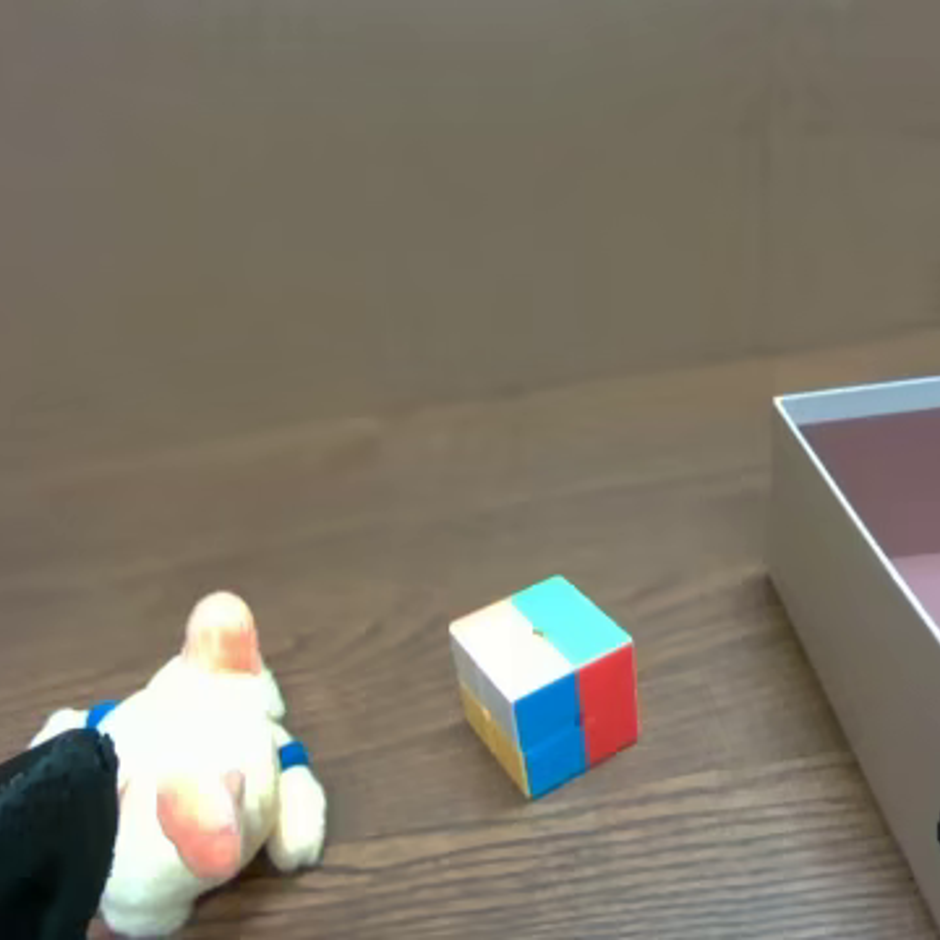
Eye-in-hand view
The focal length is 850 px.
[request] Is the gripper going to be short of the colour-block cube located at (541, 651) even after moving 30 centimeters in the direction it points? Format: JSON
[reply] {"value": false}
